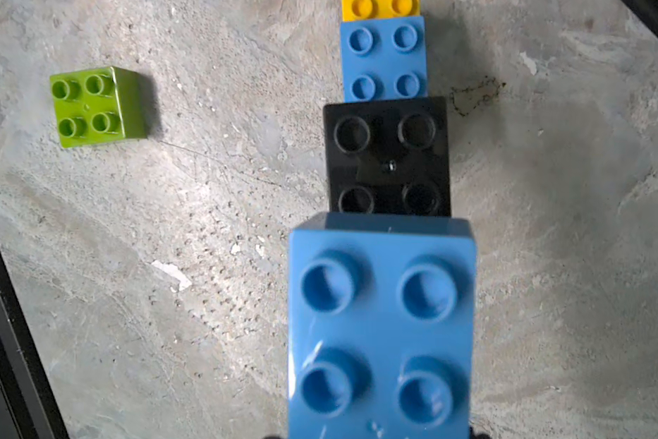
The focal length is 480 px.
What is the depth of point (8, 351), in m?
0.260
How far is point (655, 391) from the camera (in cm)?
25.1
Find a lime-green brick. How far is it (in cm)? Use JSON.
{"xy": [98, 109], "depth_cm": 22.6}
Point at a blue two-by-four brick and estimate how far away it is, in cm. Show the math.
Location: (380, 271)
Edges: (289, 411), (468, 418)
Size in the image = sqrt((468 - 289)^2 + (418 - 411)^2) = 179 px
Actual size: about 2.8 cm
Distance from the camera = focal length * actual size / size in the image = 480 * 2.8 / 179 = 7.5 cm
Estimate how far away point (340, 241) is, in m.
0.076
